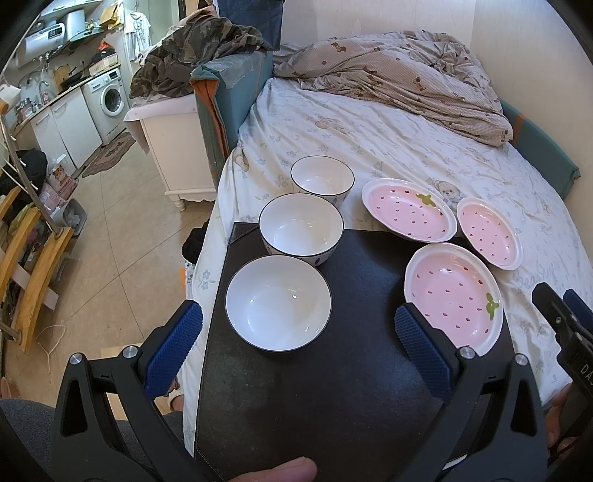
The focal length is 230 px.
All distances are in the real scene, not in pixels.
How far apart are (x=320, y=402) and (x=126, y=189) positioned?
156.6 centimetres

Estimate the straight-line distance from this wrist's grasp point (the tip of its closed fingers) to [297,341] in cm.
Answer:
13.8

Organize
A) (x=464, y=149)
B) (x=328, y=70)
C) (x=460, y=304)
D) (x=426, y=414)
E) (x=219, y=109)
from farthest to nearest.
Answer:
(x=328, y=70)
(x=464, y=149)
(x=219, y=109)
(x=460, y=304)
(x=426, y=414)

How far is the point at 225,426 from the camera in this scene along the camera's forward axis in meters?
0.185

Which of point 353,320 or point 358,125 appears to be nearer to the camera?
point 353,320

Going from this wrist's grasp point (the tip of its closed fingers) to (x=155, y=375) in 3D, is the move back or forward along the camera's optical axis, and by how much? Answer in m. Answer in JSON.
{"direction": "back", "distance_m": 0.072}

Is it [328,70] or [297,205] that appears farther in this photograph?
[328,70]

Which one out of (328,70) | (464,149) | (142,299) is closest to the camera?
(464,149)

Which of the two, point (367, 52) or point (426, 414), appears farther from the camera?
point (367, 52)

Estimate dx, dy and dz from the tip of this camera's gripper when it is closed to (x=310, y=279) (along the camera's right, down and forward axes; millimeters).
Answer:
(15, 13, 131)

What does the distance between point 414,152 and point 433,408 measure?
0.602 meters

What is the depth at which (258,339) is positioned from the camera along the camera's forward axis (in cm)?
23.9

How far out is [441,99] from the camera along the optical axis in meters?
0.751

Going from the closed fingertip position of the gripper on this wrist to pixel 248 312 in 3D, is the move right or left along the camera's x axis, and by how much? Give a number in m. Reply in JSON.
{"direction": "left", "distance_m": 0.058}

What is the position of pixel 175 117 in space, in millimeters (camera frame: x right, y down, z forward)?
(-421, -413, 618)

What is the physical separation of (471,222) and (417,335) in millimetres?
468

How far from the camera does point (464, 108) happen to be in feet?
2.325

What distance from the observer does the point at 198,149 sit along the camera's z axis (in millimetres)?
738

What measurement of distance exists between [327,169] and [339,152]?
118 mm

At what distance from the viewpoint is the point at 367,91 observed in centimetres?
85.2

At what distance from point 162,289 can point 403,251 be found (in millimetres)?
838

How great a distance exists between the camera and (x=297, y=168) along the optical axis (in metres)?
0.404

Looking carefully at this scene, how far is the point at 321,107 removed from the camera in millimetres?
737

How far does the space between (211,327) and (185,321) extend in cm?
20.2

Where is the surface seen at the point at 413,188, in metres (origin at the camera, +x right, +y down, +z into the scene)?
(0.255, -0.110, 0.450)

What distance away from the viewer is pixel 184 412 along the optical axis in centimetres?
18.9

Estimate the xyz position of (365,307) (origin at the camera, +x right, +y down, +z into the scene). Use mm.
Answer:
(91, 93, 291)
